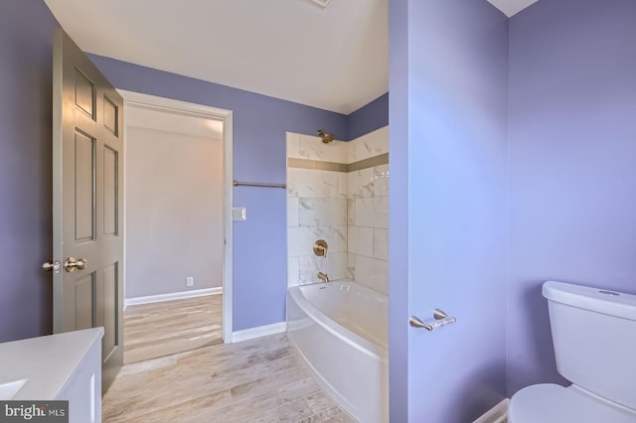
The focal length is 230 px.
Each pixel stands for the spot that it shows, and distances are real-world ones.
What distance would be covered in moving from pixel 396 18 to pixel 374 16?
15.1 inches

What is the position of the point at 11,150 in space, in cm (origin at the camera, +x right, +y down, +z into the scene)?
(-141, -28, 106)

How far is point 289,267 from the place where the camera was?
2430mm

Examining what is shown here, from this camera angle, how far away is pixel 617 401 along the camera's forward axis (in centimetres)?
92

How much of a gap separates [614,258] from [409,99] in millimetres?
1194

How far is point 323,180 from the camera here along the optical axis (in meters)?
2.63

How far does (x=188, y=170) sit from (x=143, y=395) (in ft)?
8.81

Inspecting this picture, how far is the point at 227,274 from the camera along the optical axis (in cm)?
214

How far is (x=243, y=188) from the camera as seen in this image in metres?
2.21

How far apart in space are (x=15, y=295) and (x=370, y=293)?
7.54 ft

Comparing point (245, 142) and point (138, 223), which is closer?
point (245, 142)

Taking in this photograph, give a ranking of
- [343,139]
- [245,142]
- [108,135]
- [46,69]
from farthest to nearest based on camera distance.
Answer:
[343,139] → [245,142] → [108,135] → [46,69]

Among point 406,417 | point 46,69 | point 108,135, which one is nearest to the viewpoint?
point 406,417

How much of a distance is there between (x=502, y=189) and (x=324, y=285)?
1.77 m

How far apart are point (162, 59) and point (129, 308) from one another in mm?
2863

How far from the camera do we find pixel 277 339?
2.24m

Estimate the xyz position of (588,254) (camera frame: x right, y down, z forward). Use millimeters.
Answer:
(1325, 212, 1136)

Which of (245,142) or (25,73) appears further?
(245,142)

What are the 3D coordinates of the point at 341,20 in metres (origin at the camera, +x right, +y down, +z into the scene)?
(0.14, -1.14, 1.39)

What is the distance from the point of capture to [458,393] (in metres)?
1.18

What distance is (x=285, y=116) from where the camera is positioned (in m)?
2.42

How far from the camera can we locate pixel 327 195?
8.70 ft
